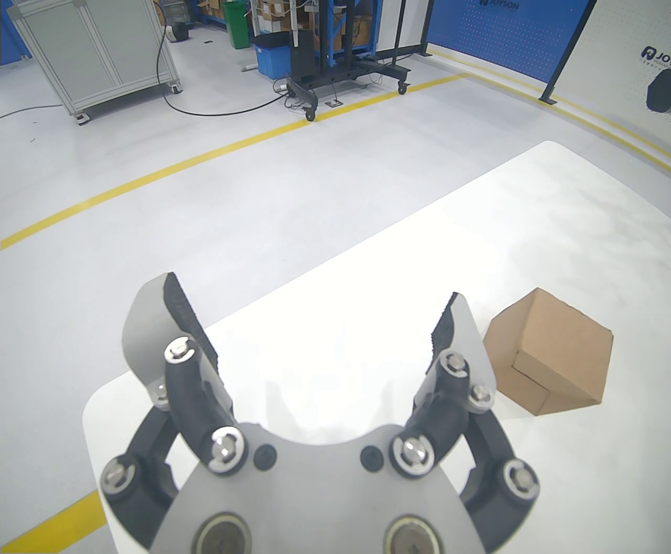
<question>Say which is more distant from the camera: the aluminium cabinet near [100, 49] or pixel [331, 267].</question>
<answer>The aluminium cabinet near [100, 49].</answer>
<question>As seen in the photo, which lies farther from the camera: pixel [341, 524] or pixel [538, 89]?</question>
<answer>Pixel [538, 89].</answer>
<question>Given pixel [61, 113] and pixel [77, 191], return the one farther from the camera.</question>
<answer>Pixel [61, 113].</answer>
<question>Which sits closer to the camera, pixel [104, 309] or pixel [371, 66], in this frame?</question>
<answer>Pixel [104, 309].</answer>
